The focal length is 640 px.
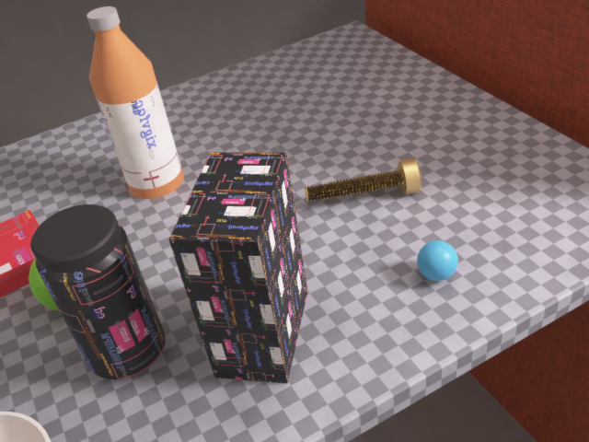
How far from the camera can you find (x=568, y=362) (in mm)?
981

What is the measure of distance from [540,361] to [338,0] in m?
2.147

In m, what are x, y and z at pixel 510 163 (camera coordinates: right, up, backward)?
(0.247, 0.066, -0.734)

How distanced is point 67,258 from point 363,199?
35.0 cm

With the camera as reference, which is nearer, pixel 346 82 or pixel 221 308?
pixel 221 308

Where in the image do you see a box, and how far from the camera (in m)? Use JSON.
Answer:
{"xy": [243, 264], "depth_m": 0.454}

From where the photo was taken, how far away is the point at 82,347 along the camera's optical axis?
541mm

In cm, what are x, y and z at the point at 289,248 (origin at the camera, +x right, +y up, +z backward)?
(-0.4, -2.3, -53.5)

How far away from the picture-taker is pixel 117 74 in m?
0.666

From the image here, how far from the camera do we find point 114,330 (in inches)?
20.54

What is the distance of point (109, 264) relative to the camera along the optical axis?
48.9 centimetres

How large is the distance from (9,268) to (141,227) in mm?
143

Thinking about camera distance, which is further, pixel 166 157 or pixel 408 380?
pixel 166 157

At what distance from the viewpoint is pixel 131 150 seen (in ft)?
2.367

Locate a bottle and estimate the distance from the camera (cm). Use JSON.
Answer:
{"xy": [132, 110], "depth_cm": 68.9}

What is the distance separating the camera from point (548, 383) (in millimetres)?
1054

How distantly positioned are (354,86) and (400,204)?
0.902ft

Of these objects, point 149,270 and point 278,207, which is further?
point 149,270

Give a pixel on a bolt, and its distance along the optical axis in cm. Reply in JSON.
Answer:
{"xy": [371, 182], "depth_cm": 70.0}

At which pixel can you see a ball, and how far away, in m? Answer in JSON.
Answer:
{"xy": [437, 261], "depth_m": 0.586}

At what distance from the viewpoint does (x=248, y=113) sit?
35.02 inches
